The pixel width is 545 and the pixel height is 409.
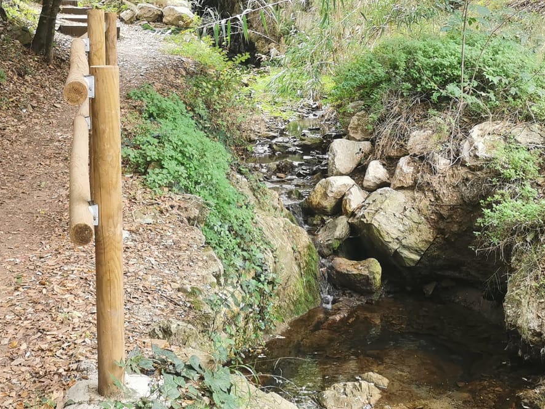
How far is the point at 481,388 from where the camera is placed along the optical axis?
6720 millimetres

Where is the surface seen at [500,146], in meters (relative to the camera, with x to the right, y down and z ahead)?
(2.63, -0.70, 7.64)

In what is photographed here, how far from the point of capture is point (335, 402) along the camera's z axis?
20.3 ft

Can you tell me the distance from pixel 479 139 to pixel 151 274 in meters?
4.43

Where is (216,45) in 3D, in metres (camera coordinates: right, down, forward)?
(-1.35, -3.80, 15.02)

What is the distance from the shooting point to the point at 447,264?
8431 mm

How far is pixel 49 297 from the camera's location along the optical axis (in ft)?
17.2

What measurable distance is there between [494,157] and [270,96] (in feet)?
19.0

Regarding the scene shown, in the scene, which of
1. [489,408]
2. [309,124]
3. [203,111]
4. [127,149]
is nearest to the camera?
[489,408]

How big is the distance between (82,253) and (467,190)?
4.60 metres

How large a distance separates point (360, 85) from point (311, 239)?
250 cm

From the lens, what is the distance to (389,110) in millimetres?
9283

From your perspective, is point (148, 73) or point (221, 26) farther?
point (221, 26)

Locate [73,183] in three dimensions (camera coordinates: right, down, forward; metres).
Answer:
(-1.04, -0.12, 3.35)

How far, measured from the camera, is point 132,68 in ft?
39.9

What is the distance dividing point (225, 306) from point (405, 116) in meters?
4.27

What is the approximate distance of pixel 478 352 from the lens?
7.42 meters

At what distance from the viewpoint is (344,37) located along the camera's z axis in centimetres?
1156

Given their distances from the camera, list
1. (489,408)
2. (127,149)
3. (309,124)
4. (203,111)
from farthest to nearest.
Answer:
(309,124)
(203,111)
(127,149)
(489,408)

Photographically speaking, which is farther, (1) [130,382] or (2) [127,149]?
(2) [127,149]

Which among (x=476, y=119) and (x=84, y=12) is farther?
(x=84, y=12)

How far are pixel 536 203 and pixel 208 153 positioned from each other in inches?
155

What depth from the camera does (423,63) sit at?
876 cm
